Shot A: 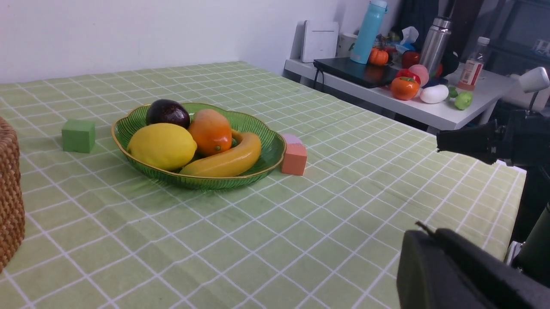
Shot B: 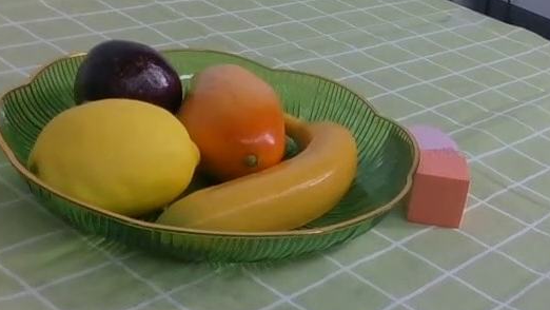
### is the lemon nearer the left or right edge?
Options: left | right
left

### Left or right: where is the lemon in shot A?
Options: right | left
left

